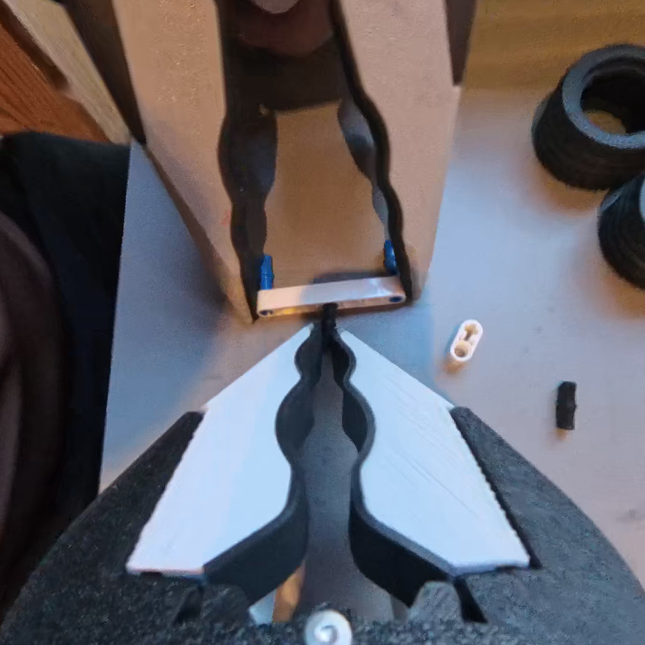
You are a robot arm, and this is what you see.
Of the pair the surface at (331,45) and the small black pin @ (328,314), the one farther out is the surface at (331,45).
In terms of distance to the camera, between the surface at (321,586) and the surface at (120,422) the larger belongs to the surface at (120,422).
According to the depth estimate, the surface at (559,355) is 6 in from the camera.
